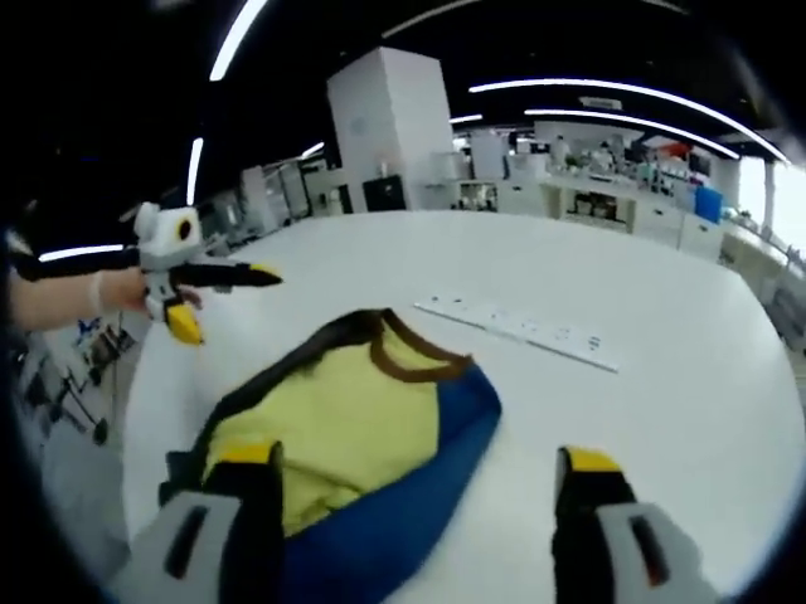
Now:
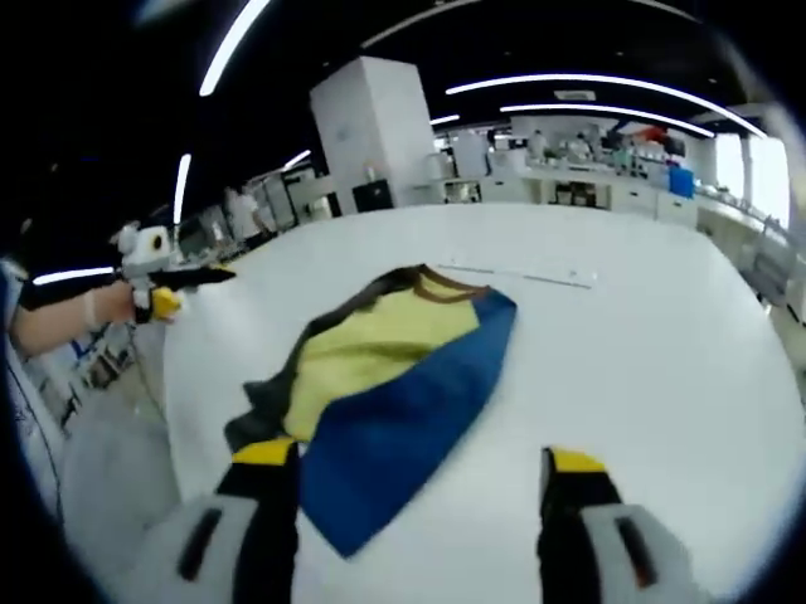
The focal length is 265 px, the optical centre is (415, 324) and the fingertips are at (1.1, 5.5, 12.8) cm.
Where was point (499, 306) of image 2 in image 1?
[475, 410]
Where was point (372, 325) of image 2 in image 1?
[303, 406]
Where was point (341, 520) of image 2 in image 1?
out of view
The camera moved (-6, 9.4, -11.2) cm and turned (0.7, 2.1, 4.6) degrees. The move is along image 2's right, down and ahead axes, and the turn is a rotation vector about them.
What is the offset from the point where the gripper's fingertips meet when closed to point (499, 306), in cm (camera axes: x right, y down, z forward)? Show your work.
Same point in image 1: (475, 410)
Lens distortion: small
Without the rotation = (475, 410) rotated by (-0.7, -2.1, -4.6) degrees = (472, 408)
Shift in y = 408 − 306 = 102 px
Pixels from centre = 408 − 324 = 84 px
Depth = (focal length × move down − pixels from centre × move ahead) ÷ shift = (265 × 9.4 − 84 × (-11.2)) ÷ 102 = (2491 − (-940.8)) ÷ 102 = 3431.8 ÷ 102 = 33.6 cm
Right of the camera ≈ 11.0 cm
Down from the camera ≈ -2.4 cm
From the fingertips = (right, down, depth) − fingertips = (11.0, -2.4, 33.6) − (1.1, 5.5, 12.8) = (9.9, -7.9, 20.8) cm
Between the fingers? no
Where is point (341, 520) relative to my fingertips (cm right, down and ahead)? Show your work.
Same point in image 1: out of view, so can't triangulate
Estimated depth ≈ 15.7 cm
Right of the camera ≈ -5.7 cm
Down from the camera ≈ 15.1 cm
From the fingertips = (right, down, depth) − fingertips = (-5.7, 15.1, 15.7) − (1.1, 5.5, 12.8) = (-6.8, 9.6, 2.9) cm
Between the fingers? no
